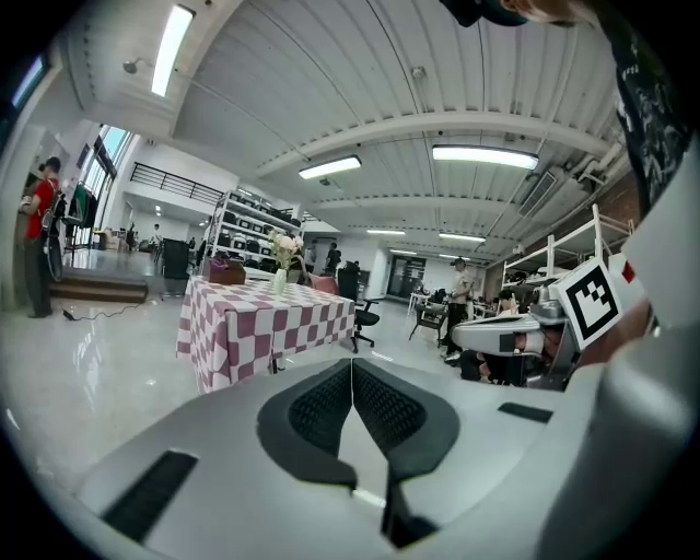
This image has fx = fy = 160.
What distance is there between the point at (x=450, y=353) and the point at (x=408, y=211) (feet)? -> 11.3 ft.
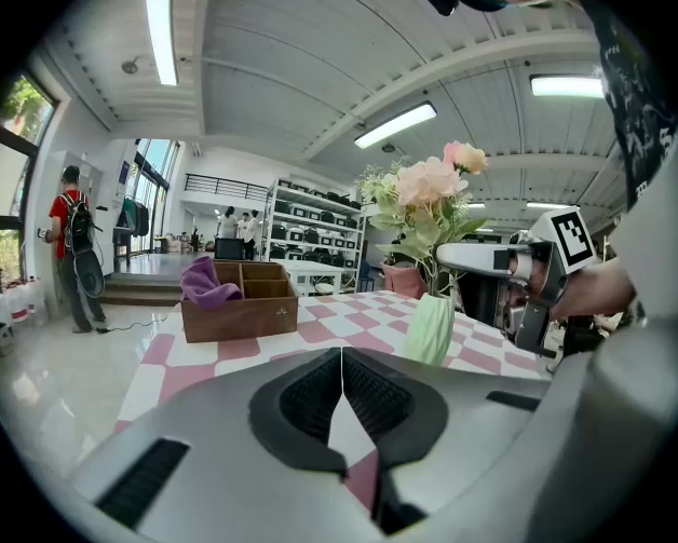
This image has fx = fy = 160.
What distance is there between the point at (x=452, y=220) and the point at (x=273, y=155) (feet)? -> 11.4 ft.
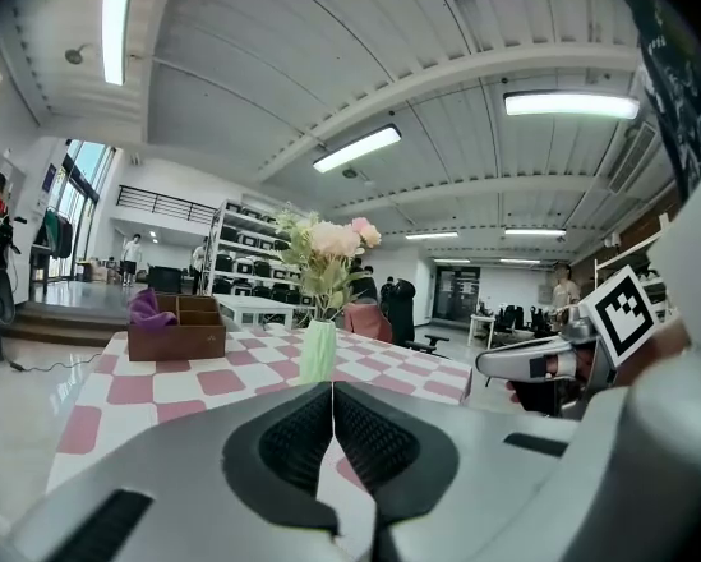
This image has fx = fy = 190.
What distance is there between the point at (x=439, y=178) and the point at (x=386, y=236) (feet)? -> 8.6 ft.
